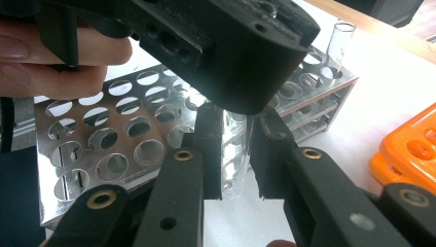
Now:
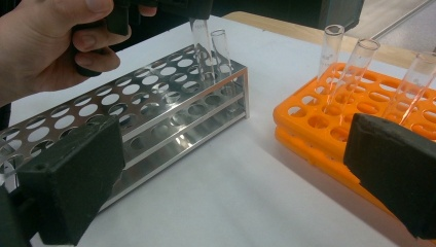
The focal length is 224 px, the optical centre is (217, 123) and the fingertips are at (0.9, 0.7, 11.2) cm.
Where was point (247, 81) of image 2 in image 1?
[348, 94]
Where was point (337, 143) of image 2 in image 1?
out of view
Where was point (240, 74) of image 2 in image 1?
[346, 85]
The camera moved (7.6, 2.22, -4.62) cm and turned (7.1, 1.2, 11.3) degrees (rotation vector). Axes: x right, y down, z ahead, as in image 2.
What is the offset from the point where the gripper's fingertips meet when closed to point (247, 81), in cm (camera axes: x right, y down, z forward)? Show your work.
In image 1: (348, 94)
Lens distortion: small
Corrected for the turn = (348, 94) rotated by (-7.1, -1.2, -11.3) degrees = (335, 98)
Shift in x = 335 - 247 = 88 px
Pixels from centre = 335 - 217 = 118 px
Depth = (focal length * move right - pixels from centre * move ahead) / shift = (224 * 7.6 - 118 * (-4.62)) / 88 = (1702.4 - (-545.16)) / 88 = 2247.56 / 88 = 25.5 cm
Right of the camera = (x - centre x) * depth / focal length = (247 - 217) * 25.5 / 224 = 3.4 cm
Down from the camera = (y - centre y) * depth / focal length = (81 - 123) * 25.5 / 224 = -4.8 cm
Offset = (right, down, depth) - fingertips = (3.4, -4.8, 25.5) - (0.9, 0.7, 11.2) = (2.5, -5.5, 14.3) cm
Between the fingers? no
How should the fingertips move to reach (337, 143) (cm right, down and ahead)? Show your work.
In image 1: out of view, so can't triangulate
Depth by eye ≈ 18.3 cm
Right of the camera = (x - centre x) * depth / focal length = (337 - 217) * 18.3 / 224 = 9.8 cm
Down from the camera = (y - centre y) * depth / focal length = (143 - 123) * 18.3 / 224 = 1.6 cm
Offset = (right, down, depth) - fingertips = (9.8, 1.6, 18.3) - (0.9, 0.7, 11.2) = (8.9, 0.9, 7.1) cm
Between the fingers? no
